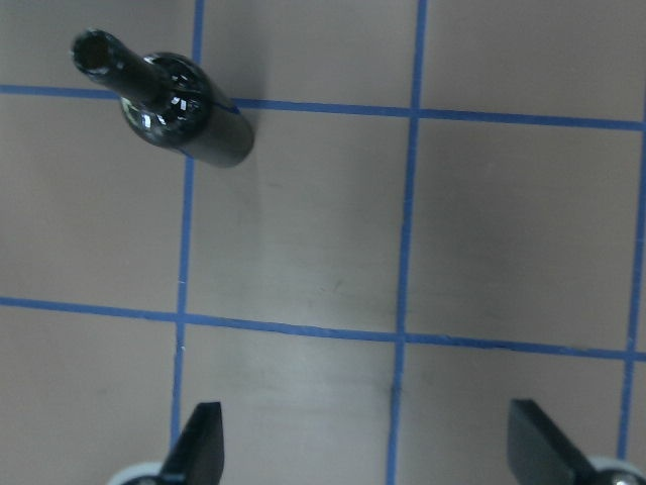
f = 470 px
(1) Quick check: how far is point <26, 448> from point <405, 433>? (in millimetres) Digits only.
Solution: 430
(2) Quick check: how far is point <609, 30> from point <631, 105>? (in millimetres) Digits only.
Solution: 81
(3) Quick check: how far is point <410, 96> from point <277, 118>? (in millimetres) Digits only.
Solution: 144
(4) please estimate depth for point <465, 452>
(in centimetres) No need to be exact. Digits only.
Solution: 50
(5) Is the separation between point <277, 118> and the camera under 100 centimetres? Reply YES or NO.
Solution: YES
